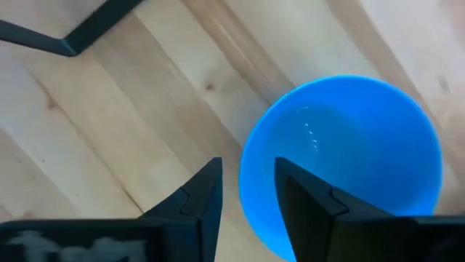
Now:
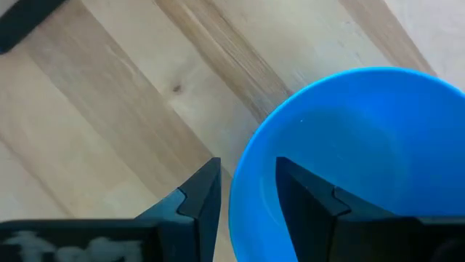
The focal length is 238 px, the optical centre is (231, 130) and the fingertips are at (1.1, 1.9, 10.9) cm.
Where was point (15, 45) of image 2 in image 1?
[84, 50]
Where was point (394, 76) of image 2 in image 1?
[368, 85]
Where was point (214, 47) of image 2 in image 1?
[239, 54]
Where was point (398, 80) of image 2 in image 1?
[370, 88]
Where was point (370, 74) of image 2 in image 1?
[350, 81]
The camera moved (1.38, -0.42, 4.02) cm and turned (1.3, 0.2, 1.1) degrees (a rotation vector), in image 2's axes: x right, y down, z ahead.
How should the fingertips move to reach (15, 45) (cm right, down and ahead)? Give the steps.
Same point in image 1: (84, 50)
Lens distortion: small
Without the rotation = (84, 50) rotated by (-1.3, -0.2, -1.1) degrees = (82, 59)
Parallax in x = 82 - 15 = 67 px
Pixels from centre = 82 - 231 = -149 px
Depth = (focal length * move right - pixels from centre * move ahead) / parallax = (238 * 1.38 - (-149) * 4.02) / 67 = (328.44 - (-598.98)) / 67 = 927.42 / 67 = 13.8 cm
Right of the camera ~ -12.7 cm
Down from the camera ~ -5.0 cm
Offset = (right, down, depth) - fingertips = (-12.7, -5.0, 13.8) - (1.1, 1.9, 10.9) = (-13.8, -6.9, 2.9) cm
Would closing now pinch that exact spot? no
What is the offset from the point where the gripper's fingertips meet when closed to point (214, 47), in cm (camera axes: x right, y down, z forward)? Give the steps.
Same point in image 1: (239, 54)
Lens distortion: small
Without the rotation = (239, 54) rotated by (-1.3, -0.2, -1.1) degrees = (237, 60)
Parallax in x = 237 - 214 = 23 px
Pixels from centre = 237 - 231 = 6 px
Depth = (focal length * move right - pixels from centre * move ahead) / parallax = (238 * 1.38 - 6 * 4.02) / 23 = (328.44 - 24.12) / 23 = 304.32 / 23 = 13.2 cm
Right of the camera = (x - centre x) * depth / focal length = (214 - 231) * 13.2 / 238 = -0.9 cm
Down from the camera = (y - centre y) * depth / focal length = (47 - 130) * 13.2 / 238 = -4.6 cm
Offset = (right, down, depth) - fingertips = (-0.9, -4.6, 13.2) - (1.1, 1.9, 10.9) = (-2.0, -6.5, 2.3) cm
Would closing now pinch that exact spot? no
